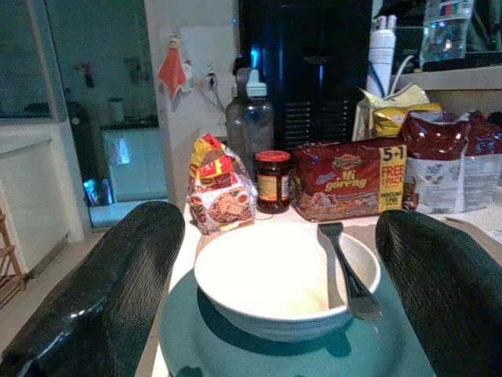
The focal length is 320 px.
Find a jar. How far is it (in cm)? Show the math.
Position in the image: (272, 161)
Edge pixels: (272, 151), (272, 213)
Size in pixels = 213 − 151 = 62 px
Actual size ≈ 11.5 cm
Depth = focal length × actual size ÷ size in pixels = 320 × 11.5 ÷ 62 = 59.4 cm
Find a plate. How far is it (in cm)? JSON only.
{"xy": [201, 345], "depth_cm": 27.1}
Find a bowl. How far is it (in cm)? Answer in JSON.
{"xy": [263, 275], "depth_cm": 34.4}
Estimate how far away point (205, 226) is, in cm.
51.4
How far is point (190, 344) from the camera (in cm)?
26.6
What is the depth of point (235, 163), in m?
0.522
